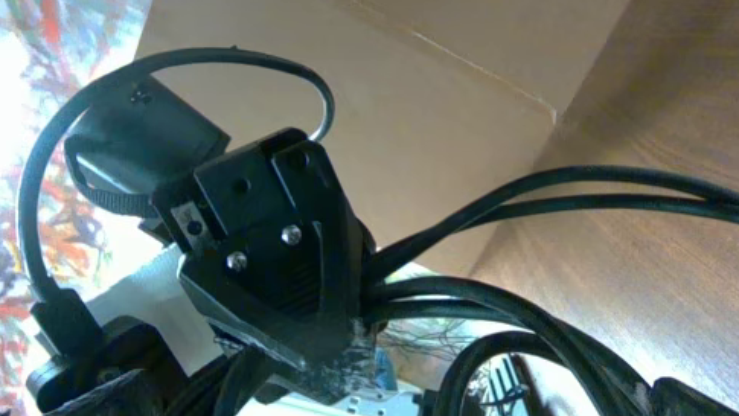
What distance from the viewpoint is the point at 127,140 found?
0.793ft

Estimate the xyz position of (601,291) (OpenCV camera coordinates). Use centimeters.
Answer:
(28.2, 10.2, 57.9)

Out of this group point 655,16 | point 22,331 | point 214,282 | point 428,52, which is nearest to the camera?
point 214,282

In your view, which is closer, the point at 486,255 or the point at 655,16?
the point at 655,16

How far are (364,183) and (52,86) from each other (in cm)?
214.1

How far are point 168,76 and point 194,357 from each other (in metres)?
0.863

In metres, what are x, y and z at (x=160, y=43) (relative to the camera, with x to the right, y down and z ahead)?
(-0.376, -0.298, 0.930)

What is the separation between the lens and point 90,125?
0.237 meters

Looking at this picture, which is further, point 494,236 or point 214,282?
point 494,236

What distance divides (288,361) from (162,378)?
83 mm

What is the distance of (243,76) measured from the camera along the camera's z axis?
0.937 m

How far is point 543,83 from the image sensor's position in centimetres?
90.0

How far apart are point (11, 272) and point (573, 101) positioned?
9.503 feet

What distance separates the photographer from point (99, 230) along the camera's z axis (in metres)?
2.586

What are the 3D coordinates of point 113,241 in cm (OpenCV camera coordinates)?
(-128.9, 17.1, 259.6)

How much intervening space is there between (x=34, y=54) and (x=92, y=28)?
298mm

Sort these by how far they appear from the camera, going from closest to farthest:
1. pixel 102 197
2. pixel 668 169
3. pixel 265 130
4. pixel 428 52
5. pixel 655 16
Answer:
pixel 102 197
pixel 668 169
pixel 655 16
pixel 428 52
pixel 265 130

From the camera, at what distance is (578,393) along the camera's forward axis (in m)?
0.533

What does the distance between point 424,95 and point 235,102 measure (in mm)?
354

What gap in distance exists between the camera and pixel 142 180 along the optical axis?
0.817 feet

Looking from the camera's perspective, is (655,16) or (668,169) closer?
(668,169)

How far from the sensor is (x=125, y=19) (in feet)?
7.740

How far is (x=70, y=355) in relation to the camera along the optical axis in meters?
0.182
